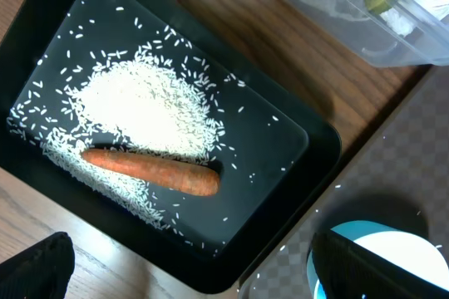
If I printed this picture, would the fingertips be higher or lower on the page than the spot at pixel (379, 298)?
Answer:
higher
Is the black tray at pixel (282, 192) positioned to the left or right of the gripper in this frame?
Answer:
right
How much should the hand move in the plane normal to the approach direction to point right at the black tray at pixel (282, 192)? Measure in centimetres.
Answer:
8.8 right / 7.8 down
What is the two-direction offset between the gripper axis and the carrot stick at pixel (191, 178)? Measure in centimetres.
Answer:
0.1 right / 5.6 down
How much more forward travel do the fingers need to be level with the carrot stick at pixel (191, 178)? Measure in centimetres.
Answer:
13.3
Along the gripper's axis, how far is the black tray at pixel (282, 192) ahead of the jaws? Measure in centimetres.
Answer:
14.4
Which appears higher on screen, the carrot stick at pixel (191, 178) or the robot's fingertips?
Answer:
the carrot stick at pixel (191, 178)
